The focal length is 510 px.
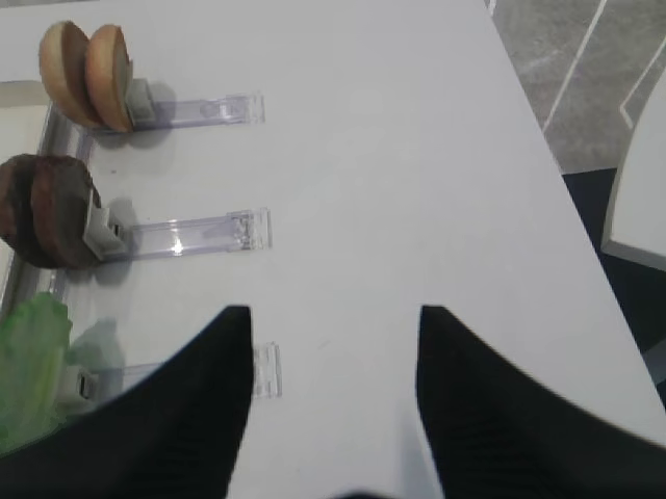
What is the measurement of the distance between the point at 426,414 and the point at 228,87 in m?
0.485

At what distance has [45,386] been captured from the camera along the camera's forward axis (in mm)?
316

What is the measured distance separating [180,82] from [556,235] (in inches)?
15.87

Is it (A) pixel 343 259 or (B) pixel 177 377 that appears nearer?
(B) pixel 177 377

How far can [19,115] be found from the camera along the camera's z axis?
1.703ft

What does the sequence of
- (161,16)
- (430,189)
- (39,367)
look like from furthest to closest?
(161,16), (430,189), (39,367)

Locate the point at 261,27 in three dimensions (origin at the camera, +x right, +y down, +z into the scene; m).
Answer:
(-0.086, -0.239, 0.591)

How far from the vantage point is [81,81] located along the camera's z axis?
1.448 feet

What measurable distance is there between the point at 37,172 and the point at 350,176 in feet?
0.824

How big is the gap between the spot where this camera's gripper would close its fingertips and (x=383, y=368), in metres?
0.271

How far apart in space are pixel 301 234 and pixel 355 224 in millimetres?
49

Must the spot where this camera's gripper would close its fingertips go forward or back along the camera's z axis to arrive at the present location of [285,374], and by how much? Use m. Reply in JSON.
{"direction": "forward", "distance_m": 0.255}

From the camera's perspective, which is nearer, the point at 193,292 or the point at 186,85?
the point at 193,292

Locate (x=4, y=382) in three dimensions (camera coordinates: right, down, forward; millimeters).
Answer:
(-178, 80, 274)

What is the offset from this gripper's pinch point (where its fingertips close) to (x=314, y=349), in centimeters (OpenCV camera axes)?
(-1.6, 6.4, 26.5)

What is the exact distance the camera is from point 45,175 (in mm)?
357

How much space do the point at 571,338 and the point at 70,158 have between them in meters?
0.406

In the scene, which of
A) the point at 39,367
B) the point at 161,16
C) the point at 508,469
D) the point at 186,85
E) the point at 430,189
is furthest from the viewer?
the point at 161,16

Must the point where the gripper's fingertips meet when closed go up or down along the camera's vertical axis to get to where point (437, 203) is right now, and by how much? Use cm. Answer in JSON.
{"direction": "up", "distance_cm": 5.3}

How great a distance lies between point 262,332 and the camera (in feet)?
1.295

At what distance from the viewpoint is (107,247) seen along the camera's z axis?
41.8cm

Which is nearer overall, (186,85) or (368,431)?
(368,431)

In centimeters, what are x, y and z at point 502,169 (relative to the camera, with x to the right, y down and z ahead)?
(15.6, -6.0, 47.8)

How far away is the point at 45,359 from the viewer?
32.2 centimetres

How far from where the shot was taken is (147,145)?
496 mm

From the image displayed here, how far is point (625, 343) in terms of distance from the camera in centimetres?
38.9

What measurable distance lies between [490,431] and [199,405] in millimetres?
44
